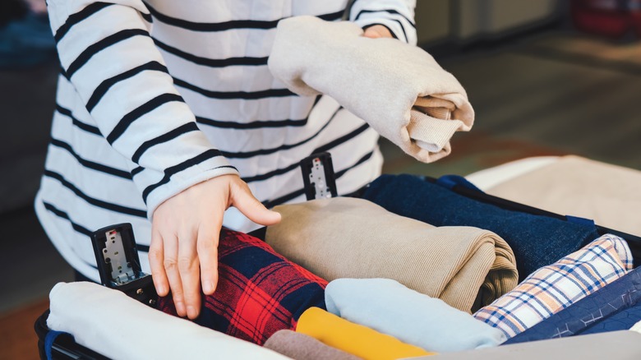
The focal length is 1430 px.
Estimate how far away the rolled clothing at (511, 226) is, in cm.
148.8
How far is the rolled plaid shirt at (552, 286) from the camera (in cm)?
135.6
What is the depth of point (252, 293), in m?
1.369
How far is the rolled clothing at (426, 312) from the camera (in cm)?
129.0
